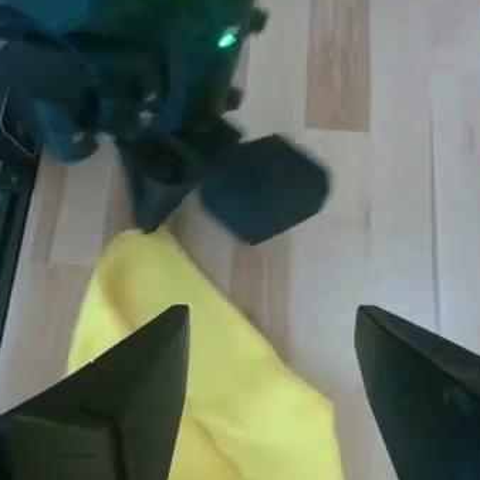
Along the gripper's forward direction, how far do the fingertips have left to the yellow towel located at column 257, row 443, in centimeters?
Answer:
10.7 centimeters
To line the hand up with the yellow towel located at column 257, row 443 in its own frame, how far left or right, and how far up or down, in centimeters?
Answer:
right by 0.5 centimeters, down by 14.1 centimeters
